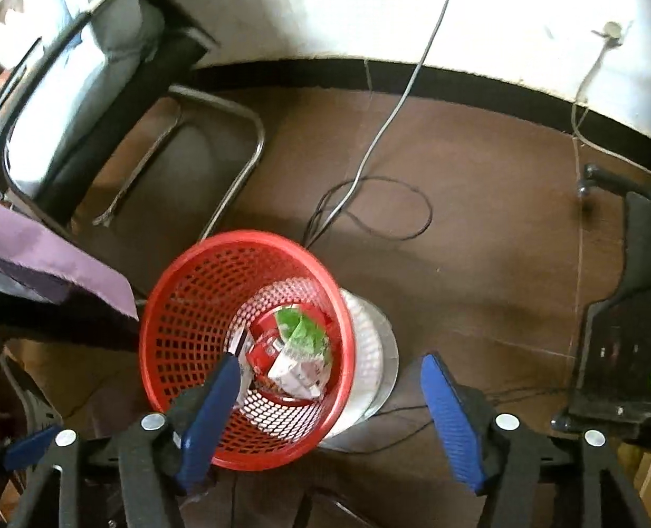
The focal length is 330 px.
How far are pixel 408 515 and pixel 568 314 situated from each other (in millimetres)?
567

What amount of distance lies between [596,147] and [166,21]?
108.0 cm

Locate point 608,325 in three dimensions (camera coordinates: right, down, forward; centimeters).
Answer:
(55.6, 11.5, 45.2)

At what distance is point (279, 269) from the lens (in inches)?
13.22

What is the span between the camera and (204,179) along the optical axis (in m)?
0.878

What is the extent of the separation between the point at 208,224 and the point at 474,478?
0.826 metres

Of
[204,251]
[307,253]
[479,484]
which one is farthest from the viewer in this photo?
[204,251]

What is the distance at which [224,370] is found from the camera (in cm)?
11.1

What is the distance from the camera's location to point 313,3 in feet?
1.935

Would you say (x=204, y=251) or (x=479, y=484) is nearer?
(x=479, y=484)

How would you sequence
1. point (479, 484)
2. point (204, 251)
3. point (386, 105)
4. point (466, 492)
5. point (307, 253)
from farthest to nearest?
point (386, 105)
point (466, 492)
point (204, 251)
point (307, 253)
point (479, 484)

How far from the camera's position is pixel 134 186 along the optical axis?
956 mm

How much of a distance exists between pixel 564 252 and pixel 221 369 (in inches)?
30.29

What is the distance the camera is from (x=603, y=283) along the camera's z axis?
556 mm

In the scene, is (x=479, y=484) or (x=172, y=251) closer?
(x=479, y=484)

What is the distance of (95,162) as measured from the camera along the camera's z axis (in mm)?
432

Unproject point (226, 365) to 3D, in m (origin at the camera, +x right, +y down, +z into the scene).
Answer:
(-0.037, 0.038, 0.113)

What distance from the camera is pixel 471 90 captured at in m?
0.706

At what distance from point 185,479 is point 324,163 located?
2.613 ft

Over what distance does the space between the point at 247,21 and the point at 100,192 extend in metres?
0.808

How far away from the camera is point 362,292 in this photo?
2.250ft

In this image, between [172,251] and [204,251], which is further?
[172,251]

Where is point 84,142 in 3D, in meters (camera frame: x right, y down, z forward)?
(-0.395, -0.203, 0.397)
